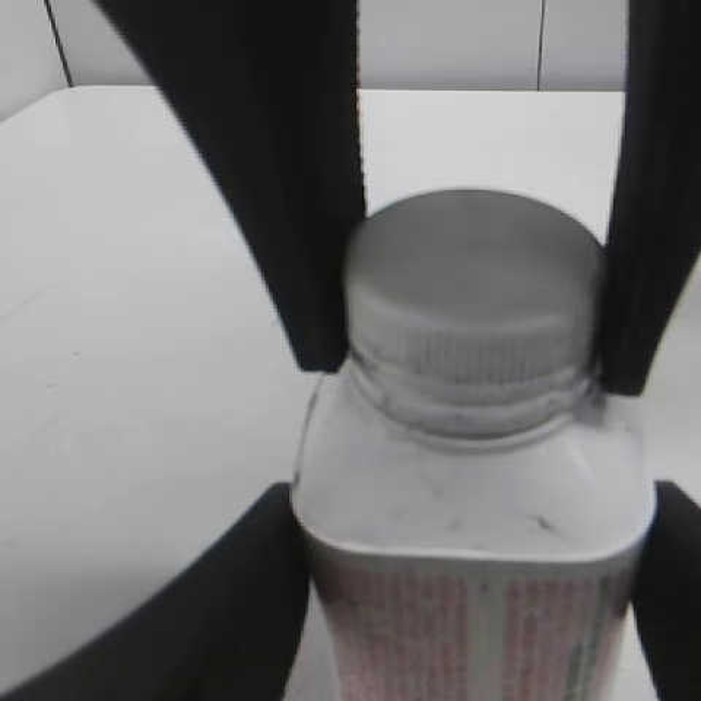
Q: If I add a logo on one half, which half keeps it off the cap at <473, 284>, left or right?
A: Left
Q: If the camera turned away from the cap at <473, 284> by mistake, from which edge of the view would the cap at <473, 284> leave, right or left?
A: Right
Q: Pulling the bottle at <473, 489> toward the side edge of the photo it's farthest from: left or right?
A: Left
